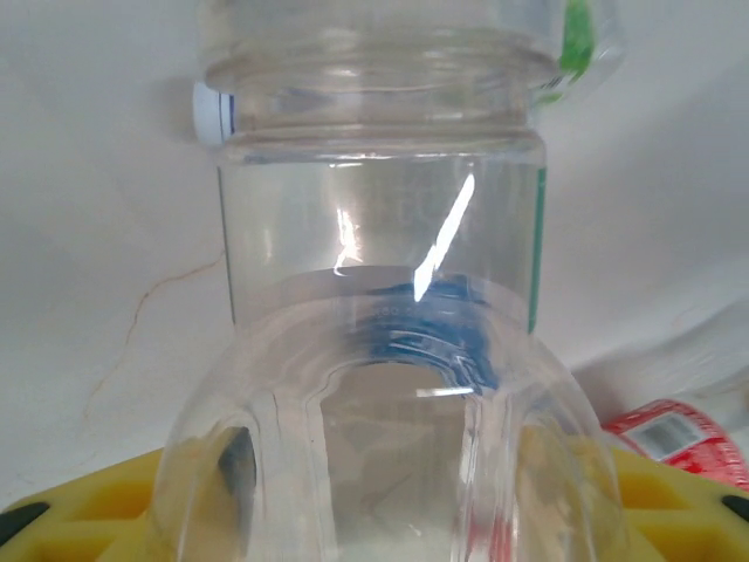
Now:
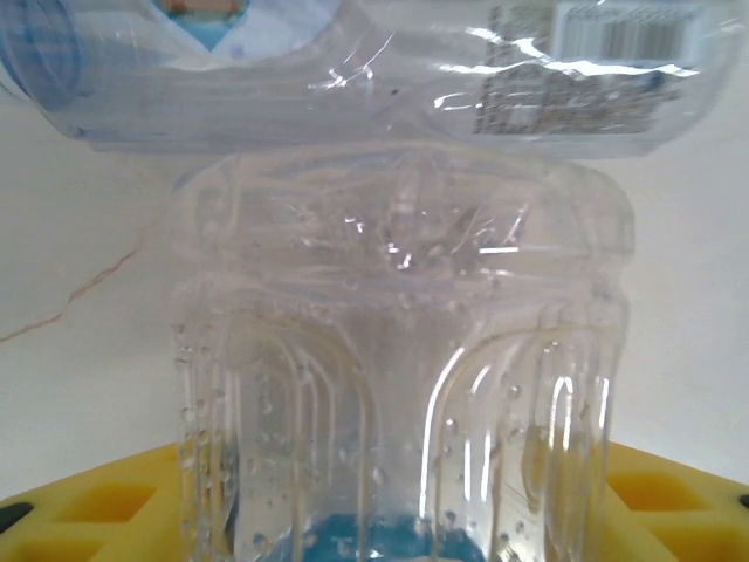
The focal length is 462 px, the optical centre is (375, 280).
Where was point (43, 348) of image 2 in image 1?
[205, 280]
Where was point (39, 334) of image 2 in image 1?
[203, 272]
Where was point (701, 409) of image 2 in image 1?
[559, 299]
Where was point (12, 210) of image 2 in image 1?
[187, 205]
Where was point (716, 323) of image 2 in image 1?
[558, 257]
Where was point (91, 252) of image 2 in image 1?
[234, 227]
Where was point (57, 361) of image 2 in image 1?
[214, 287]
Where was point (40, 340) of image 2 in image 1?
[203, 276]
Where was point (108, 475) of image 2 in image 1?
on the gripper
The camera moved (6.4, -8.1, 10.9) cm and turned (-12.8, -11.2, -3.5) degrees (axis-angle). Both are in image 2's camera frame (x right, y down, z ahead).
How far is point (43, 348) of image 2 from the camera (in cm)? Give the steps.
In image 1: (205, 280)
Lens distortion: small
With the camera's turn undone = (205, 280) rotated by (12.8, 11.2, 3.5) degrees = (302, 170)
Shift in x = 302 − 43 = 259 px
Pixels from centre = 302 − 375 = -73 px
Depth = (focal length × move right − pixels from centre × move ahead) ÷ shift = (462 × 6.4 − (-73) × 10.9) ÷ 259 = (2956.8 − (-795.7)) ÷ 259 = 3752.5 ÷ 259 = 14.5 cm
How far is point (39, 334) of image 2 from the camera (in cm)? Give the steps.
In image 1: (203, 272)
Lens distortion: small
With the camera's turn undone = (203, 272) rotated by (12.8, 11.2, 3.5) degrees = (301, 162)
Shift in x = 301 − 39 = 262 px
Pixels from centre = 301 − 375 = -74 px
Depth = (focal length × move right − pixels from centre × move ahead) ÷ shift = (462 × 6.4 − (-74) × 10.9) ÷ 262 = (2956.8 − (-806.6)) ÷ 262 = 3763.4 ÷ 262 = 14.4 cm
